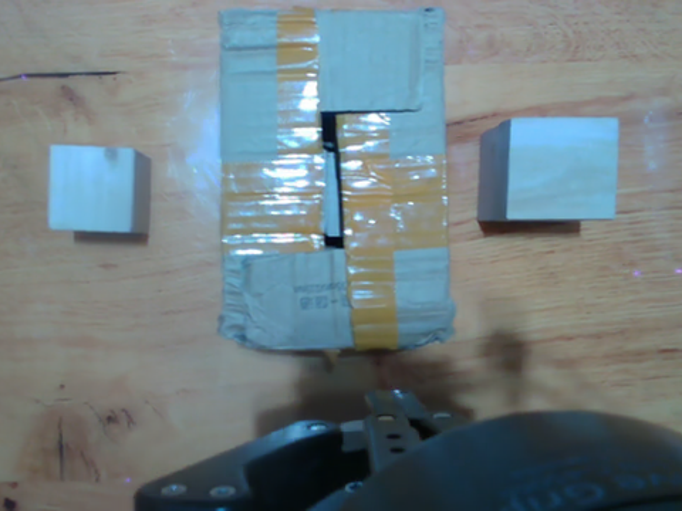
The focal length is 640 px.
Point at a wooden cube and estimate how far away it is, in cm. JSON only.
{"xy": [549, 169], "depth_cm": 36.5}
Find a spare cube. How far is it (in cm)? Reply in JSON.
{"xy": [98, 190], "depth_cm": 38.1}
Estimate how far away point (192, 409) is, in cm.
43.2
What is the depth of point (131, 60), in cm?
42.6
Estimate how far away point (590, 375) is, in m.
0.427
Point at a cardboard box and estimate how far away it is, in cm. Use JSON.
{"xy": [331, 185], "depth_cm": 31.5}
